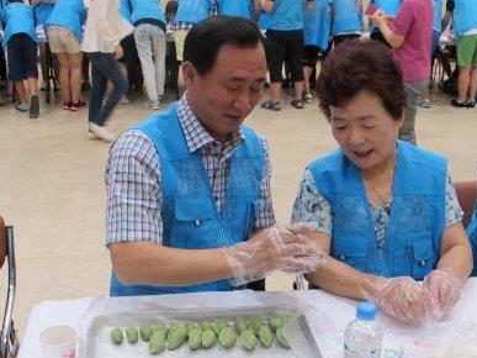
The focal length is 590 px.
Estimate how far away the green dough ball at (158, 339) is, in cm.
131.4
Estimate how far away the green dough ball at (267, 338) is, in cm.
135.6
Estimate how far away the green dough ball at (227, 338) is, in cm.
133.7
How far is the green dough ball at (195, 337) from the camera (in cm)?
132.7
